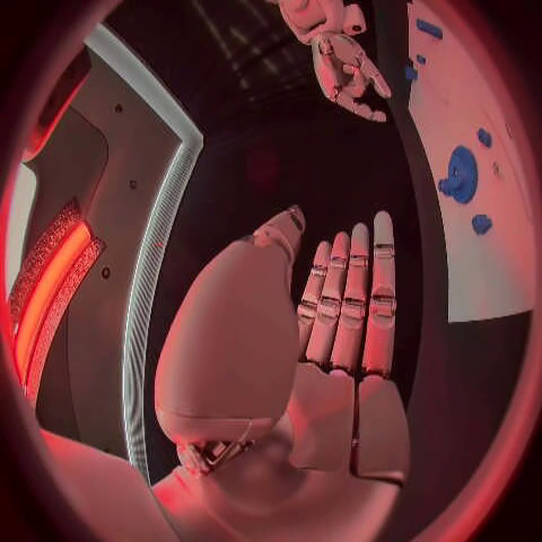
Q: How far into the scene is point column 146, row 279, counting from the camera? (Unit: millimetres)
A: 1059 millimetres
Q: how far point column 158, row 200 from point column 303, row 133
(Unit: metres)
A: 1.365 metres
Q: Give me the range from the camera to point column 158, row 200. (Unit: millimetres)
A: 1181 millimetres
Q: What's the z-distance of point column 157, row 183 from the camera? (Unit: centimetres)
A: 116.5 centimetres
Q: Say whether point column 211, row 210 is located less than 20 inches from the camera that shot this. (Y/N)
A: N
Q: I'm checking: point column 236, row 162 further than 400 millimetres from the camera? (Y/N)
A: Y
